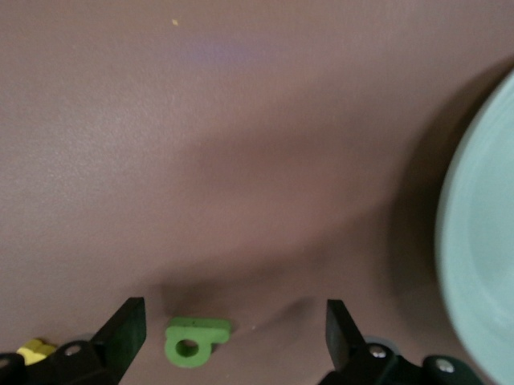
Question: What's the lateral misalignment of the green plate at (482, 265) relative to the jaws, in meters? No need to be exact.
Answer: right by 0.12 meters

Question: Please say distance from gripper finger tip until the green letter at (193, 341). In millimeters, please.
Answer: 31 millimeters

